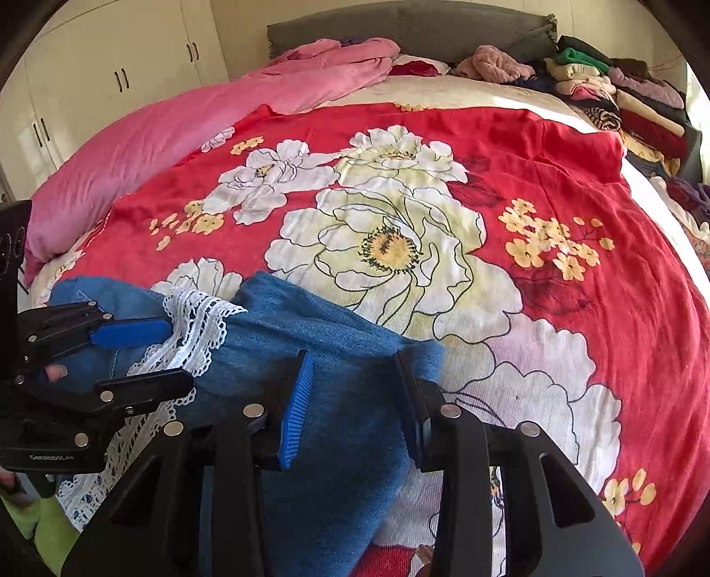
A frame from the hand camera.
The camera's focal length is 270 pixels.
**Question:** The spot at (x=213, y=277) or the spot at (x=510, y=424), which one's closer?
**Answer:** The spot at (x=510, y=424)

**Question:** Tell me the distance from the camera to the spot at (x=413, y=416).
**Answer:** Approx. 0.076 metres

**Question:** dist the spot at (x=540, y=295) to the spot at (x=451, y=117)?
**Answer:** Approx. 0.276 metres

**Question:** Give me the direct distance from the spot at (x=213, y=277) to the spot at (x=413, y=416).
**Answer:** Approx. 0.169 metres

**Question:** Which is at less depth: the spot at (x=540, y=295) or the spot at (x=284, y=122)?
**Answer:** The spot at (x=540, y=295)

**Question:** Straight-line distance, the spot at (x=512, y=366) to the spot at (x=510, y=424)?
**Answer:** Approx. 0.029 metres

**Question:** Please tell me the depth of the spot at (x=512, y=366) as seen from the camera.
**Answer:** Approx. 0.109 metres

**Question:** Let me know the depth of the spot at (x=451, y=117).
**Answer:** Approx. 0.287 metres

